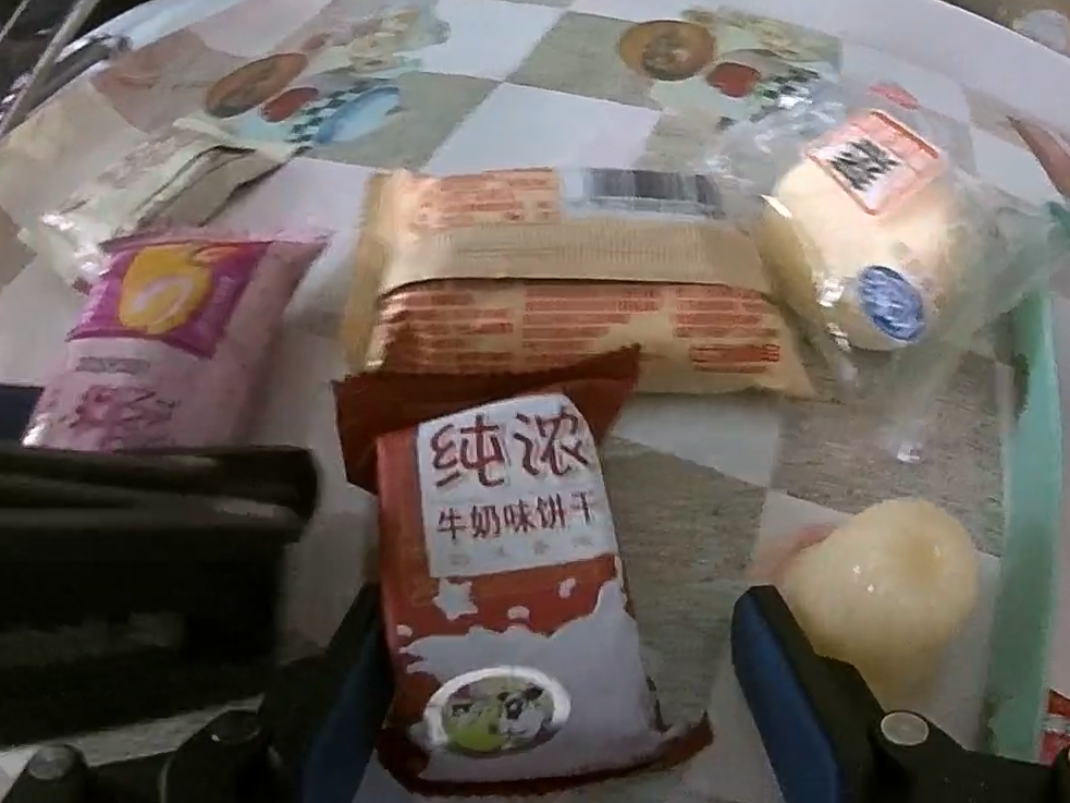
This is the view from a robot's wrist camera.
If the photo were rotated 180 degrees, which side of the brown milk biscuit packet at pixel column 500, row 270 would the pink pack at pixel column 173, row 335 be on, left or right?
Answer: right
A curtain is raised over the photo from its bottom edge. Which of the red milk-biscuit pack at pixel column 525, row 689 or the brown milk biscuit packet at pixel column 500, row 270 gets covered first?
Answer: the red milk-biscuit pack
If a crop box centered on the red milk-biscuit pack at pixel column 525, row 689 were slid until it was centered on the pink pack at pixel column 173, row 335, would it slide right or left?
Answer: left
